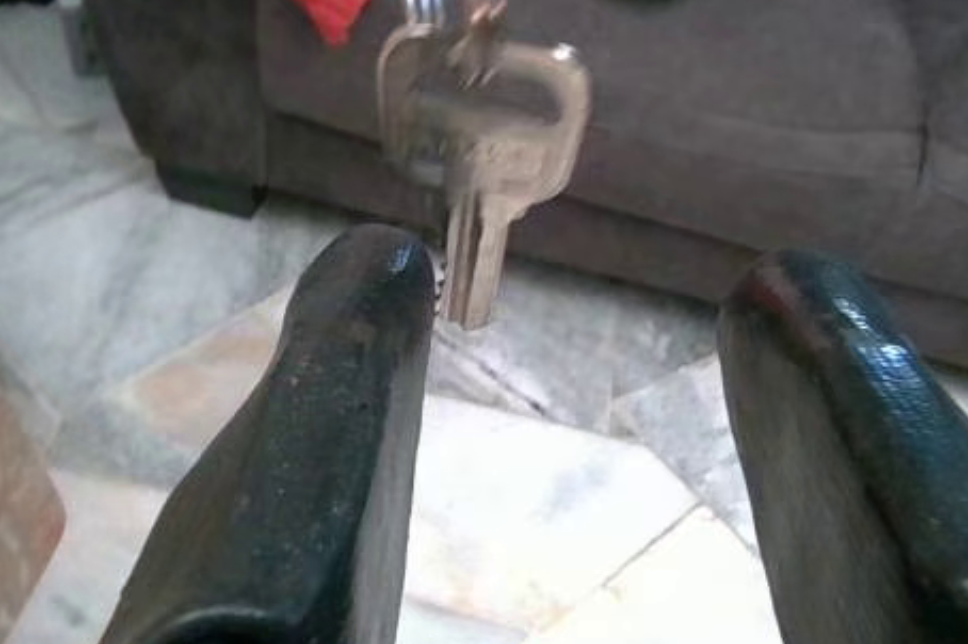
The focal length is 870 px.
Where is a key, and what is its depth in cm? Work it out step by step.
Location: (514, 156)
Opposite edges: (447, 169), (553, 197)
Span in pixels = √((553 − 447)² + (197 − 169)²) = 110 px
True span ≈ 1.3 cm
Distance = focal length × true span / span in pixels = 870 × 1.3 / 110 = 10.3 cm
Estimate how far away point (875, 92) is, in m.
0.89
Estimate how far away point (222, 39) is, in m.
0.93
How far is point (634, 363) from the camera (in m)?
1.08
